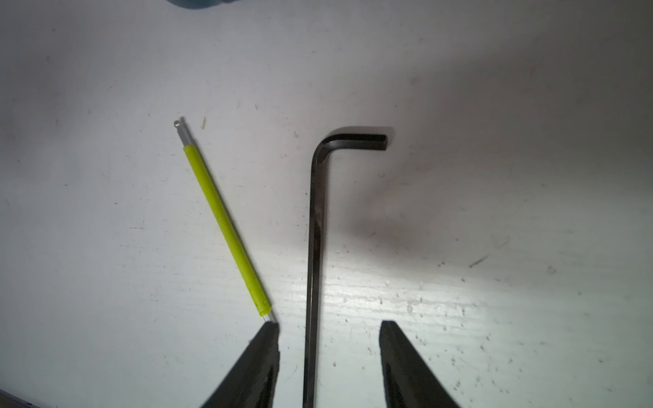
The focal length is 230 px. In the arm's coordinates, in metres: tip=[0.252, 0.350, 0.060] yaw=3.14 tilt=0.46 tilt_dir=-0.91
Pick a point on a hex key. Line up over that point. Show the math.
Hex key: pixel (366, 142)
Where the gripper would land: (351, 280)
Offset right in the picture ≈ 0.008 m
Offset up in the picture ≈ 0.077 m
Picture right, in the arm's axes = (cos(yaw), sin(yaw)) = (cos(3.14), sin(3.14)) = (-1.000, 0.002)
Picture up, in the arm's axes = (-sin(yaw), cos(yaw)) = (-0.002, -1.000)
Move = offset right * picture right + offset up * picture up = 0.008 * (-1.000, 0.002) + 0.077 * (-0.002, -1.000) = (-0.008, -0.077) m
New position = tip + move = (0.252, 0.350) + (-0.008, -0.077) = (0.244, 0.273) m
Distance to move = sqrt((-0.008)^2 + (-0.077)^2) = 0.077 m
Lined up already (within 0.02 m)? 0.077 >= 0.02, so no
